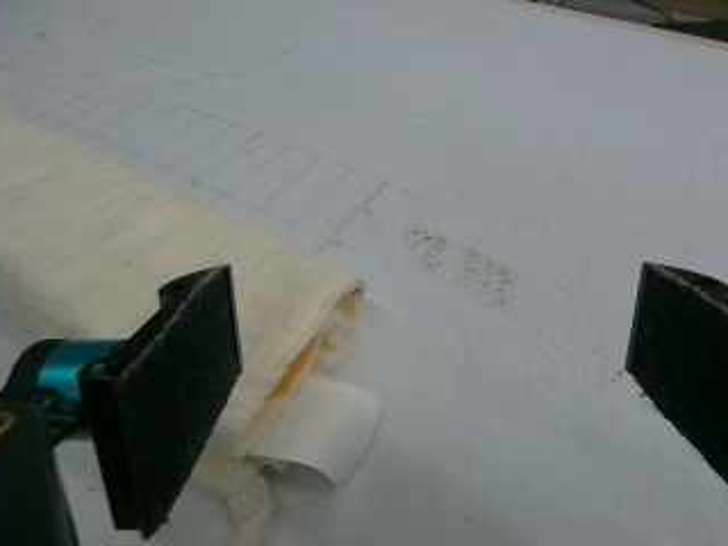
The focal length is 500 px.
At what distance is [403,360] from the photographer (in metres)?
0.17

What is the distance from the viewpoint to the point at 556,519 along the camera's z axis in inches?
5.29

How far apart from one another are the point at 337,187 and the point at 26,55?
0.829 feet

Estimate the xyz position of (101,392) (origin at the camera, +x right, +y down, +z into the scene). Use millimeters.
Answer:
(-33, 15, 63)

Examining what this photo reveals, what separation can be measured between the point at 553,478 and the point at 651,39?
352mm

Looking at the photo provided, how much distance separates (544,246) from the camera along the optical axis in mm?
208

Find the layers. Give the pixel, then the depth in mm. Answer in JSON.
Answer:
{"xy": [105, 244], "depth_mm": 183}

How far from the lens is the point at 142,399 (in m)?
0.07

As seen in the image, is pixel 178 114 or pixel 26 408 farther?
pixel 178 114

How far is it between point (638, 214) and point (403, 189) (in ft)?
0.36

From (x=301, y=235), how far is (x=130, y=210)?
0.07 m

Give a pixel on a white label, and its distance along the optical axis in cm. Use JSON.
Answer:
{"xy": [315, 437], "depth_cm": 14.6}

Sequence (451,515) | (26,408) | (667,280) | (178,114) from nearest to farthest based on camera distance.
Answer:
1. (26,408)
2. (667,280)
3. (451,515)
4. (178,114)

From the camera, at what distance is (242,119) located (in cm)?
27.6

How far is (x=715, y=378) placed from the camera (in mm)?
75

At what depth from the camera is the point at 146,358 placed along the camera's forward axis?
0.07 metres

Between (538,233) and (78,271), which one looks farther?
(538,233)

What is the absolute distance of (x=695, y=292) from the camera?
3.14 inches

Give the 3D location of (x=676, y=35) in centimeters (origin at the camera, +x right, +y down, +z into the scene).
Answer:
(23.5, -17.9, 36.0)
